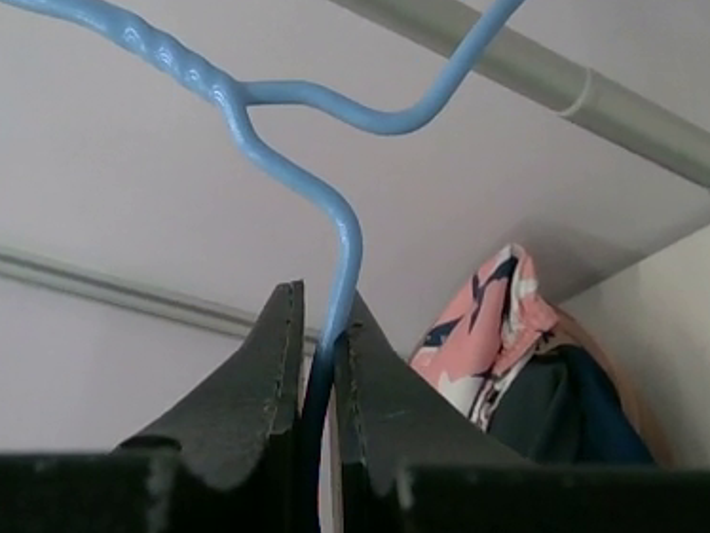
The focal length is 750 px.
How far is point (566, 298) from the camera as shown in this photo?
0.827 metres

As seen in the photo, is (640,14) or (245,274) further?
(245,274)

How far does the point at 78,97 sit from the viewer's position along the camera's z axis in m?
0.589

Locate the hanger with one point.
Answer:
[348, 241]

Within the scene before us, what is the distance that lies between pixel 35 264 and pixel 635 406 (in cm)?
66.2

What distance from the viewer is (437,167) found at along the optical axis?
24.53 inches

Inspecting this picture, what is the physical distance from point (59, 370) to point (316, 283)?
32.1cm

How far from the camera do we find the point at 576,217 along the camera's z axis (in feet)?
2.209

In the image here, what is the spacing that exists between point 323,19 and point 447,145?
0.156 metres

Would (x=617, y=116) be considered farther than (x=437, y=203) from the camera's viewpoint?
No

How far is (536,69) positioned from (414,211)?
39.3 cm

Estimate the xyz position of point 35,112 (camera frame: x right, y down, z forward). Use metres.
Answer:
(-0.270, -0.134, 0.612)

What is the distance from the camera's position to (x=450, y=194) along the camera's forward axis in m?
0.656

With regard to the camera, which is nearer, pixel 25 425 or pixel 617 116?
pixel 617 116

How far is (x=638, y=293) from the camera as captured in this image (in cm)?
73.9

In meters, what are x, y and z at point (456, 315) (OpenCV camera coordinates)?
(0.102, 0.042, 0.738)

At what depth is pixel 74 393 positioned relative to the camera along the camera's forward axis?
0.852 m

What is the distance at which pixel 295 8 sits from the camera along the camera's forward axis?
0.485 meters
